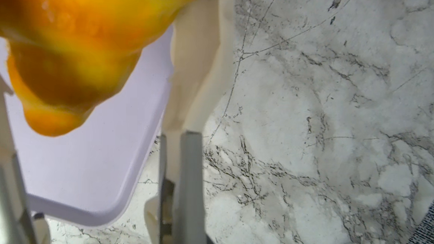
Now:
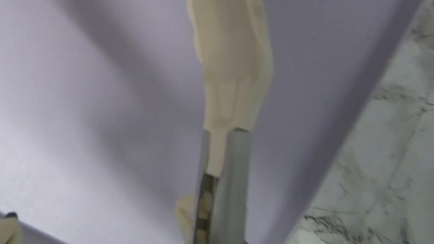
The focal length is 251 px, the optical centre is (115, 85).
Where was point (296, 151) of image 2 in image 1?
[149, 99]
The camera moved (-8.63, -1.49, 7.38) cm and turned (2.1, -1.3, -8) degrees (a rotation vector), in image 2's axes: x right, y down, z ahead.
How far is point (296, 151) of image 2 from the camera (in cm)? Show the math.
Match in image 1: (149, 99)
Lens distortion: small
With the camera's turn undone = (149, 99) rotated by (-2.1, 1.3, 8) degrees = (152, 113)
Shift in x = 152 − 296 = -144 px
Pixels from centre = 152 − 115 = 37 px
Depth = (focal length × move right − pixels from centre × move ahead) / shift = (251 × (-8.63) − 37 × 7.38) / (-144) = (-2166.13 − 273.06) / (-144) = -2439.19 / (-144) = 16.9 cm
